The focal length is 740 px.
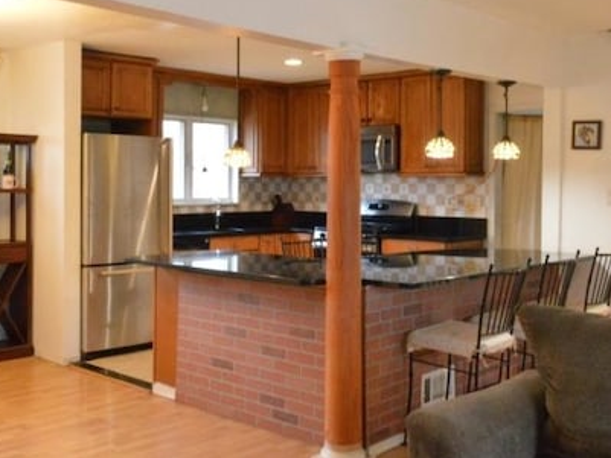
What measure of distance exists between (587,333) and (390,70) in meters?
4.69

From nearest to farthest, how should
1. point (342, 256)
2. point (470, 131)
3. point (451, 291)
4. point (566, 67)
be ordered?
point (342, 256) → point (451, 291) → point (566, 67) → point (470, 131)

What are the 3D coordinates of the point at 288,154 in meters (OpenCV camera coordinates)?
(-0.18, -0.80, 7.85)

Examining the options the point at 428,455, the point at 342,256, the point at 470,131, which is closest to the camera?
the point at 428,455

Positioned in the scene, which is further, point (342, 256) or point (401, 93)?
point (401, 93)

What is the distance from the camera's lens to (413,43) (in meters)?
4.15

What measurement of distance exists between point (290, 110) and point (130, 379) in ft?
12.3

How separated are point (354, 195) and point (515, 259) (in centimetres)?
137

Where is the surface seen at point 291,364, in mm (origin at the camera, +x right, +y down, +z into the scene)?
(-78, 737, 4058)

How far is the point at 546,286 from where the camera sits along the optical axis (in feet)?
16.3

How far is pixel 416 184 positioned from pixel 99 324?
334cm

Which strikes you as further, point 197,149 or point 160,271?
point 197,149

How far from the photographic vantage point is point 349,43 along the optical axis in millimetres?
3733

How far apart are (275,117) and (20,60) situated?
2.84m

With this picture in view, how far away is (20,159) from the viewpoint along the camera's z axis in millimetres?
5706

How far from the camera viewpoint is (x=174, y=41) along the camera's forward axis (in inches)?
207

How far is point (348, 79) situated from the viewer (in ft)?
12.4

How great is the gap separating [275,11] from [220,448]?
2223mm

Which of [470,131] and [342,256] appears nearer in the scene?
[342,256]

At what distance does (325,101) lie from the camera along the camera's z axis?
750 cm

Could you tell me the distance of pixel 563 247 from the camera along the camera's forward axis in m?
5.58

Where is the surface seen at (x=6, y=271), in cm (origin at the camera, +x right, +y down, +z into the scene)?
(-239, 34, 577)

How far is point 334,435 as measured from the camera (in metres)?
3.74
